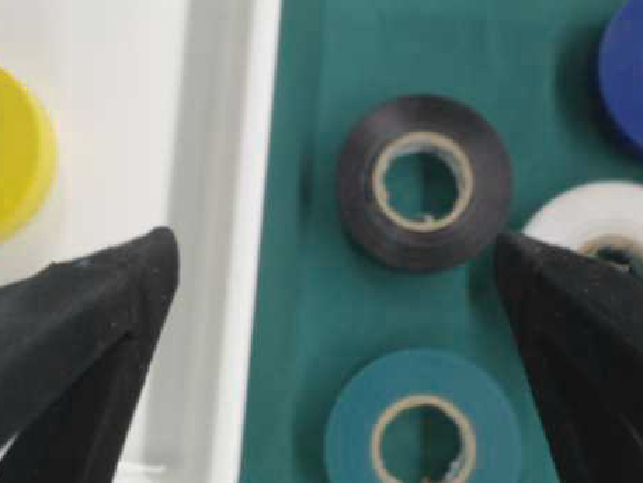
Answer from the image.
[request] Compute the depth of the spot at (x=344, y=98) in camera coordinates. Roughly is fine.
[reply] Maybe 36 centimeters.
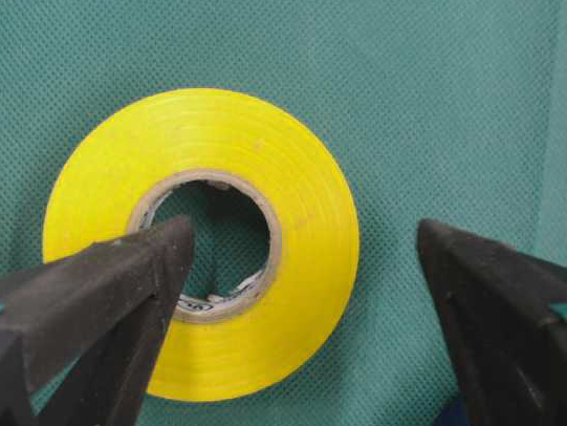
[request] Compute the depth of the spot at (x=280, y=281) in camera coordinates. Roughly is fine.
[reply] Maybe 15 centimeters.
